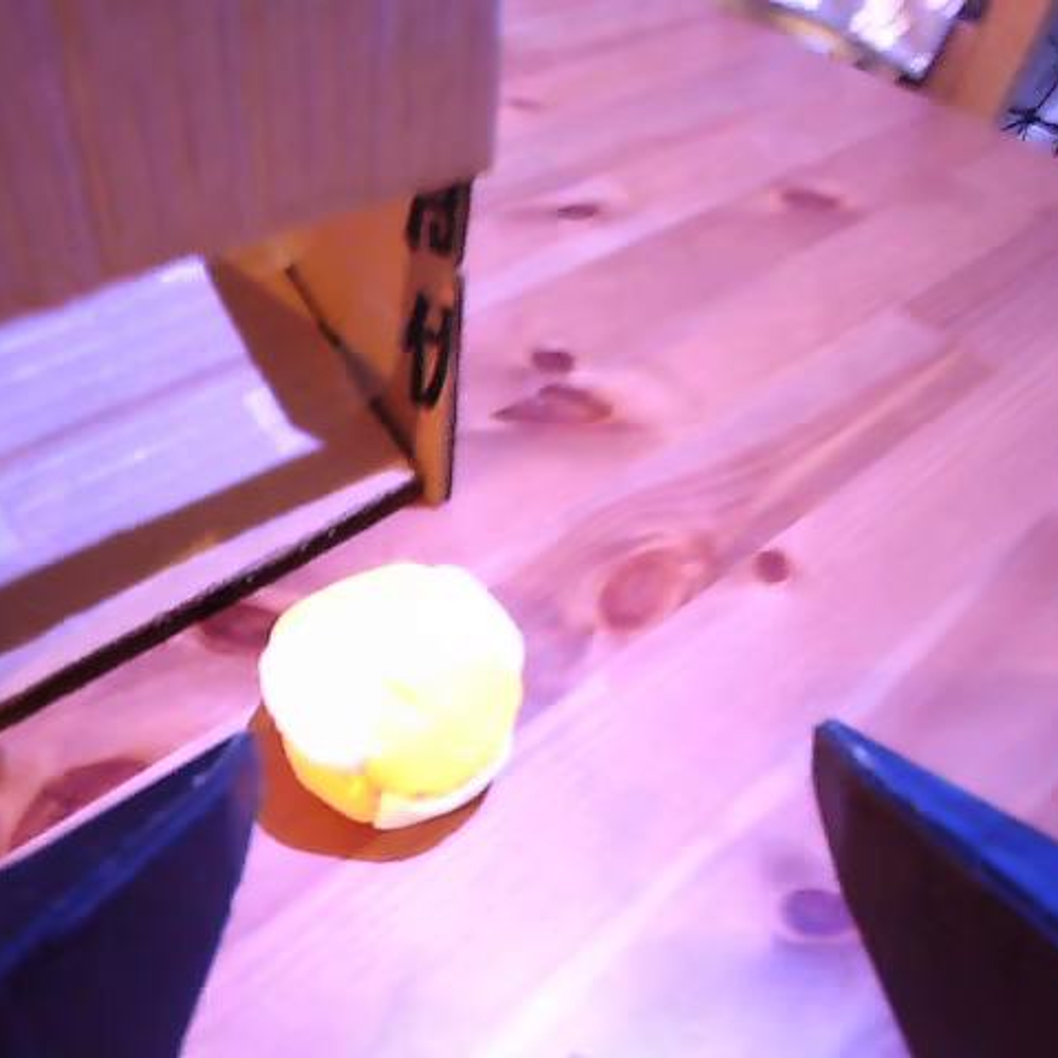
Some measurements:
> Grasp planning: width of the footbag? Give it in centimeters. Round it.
6 centimeters
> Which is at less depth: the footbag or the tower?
the tower
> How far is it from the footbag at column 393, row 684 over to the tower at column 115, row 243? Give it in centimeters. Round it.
10 centimeters
